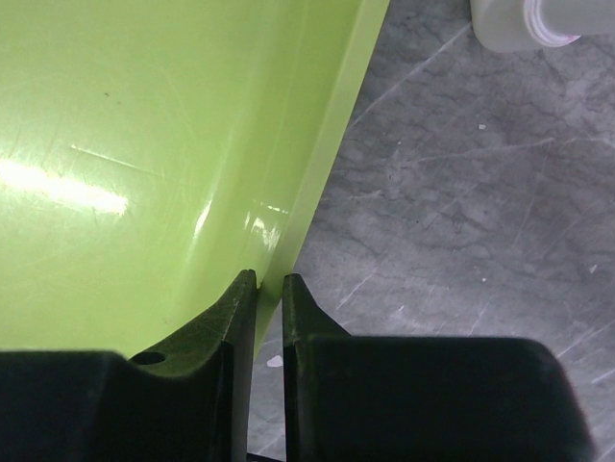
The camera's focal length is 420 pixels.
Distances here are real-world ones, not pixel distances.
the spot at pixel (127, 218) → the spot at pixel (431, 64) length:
173 mm.
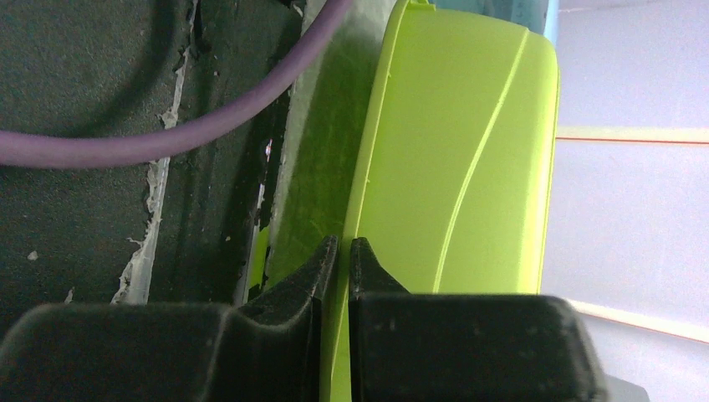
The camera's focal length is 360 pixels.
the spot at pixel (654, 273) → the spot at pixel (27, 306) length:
866 mm.
